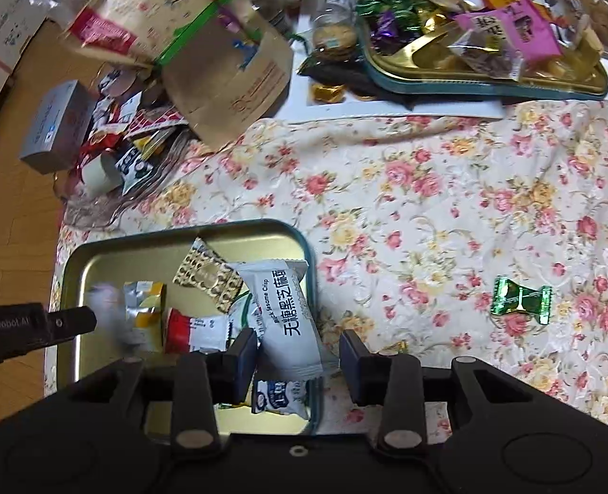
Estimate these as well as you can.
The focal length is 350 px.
Estimate how far from the lens the surface at <24, 312> is. I need it in m. Tell me briefly. -> Around 0.134 m.
what depth is the surface at <295, 77> at
I need it in m. Tell me briefly. -> 0.379 m or so.
Quick one: depth of the surface at <526, 13> in m? Tell me briefly. -> Close to 0.257 m.
Looking at this photo, what's the depth of the surface at <190, 110> in m? Tell me briefly. -> Somewhere near 0.346 m.
How far is the surface at <355, 180> away from the surface at <190, 28> in m? Tell me briefly. -> Roughly 0.231 m.
If I'm looking through this camera, how far away is the surface at <367, 53> in m? Tell me briefly. -> Depth: 0.307 m.
How far is the surface at <190, 28> from me, looking through this camera in m? Tell me briefly. -> 0.296 m.
